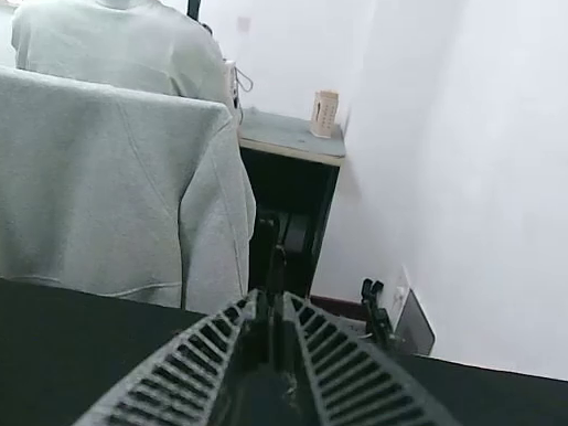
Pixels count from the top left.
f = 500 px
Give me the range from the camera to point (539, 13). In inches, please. That's 42.4 inches.
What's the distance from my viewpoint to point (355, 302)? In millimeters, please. I'd estimate 2059 millimeters.
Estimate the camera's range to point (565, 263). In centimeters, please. It's 89.0 centimeters away.
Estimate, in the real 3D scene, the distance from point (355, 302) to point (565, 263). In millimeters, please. That's roughly 1220 millimeters.
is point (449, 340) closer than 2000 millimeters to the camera yes
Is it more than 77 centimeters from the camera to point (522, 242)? yes
